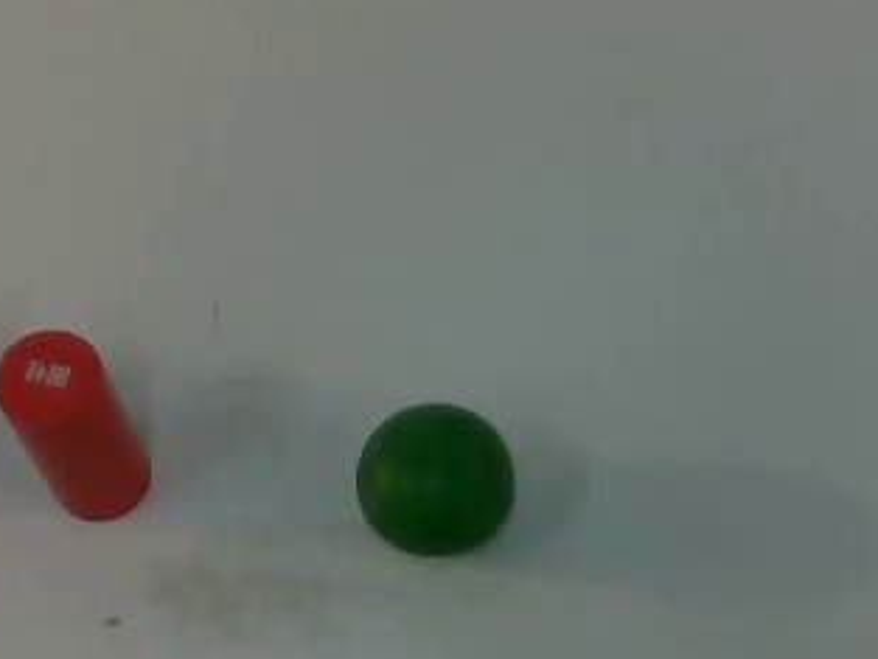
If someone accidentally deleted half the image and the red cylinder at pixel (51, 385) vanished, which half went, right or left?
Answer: Left
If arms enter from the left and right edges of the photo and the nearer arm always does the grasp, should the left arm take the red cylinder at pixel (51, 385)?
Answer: Yes
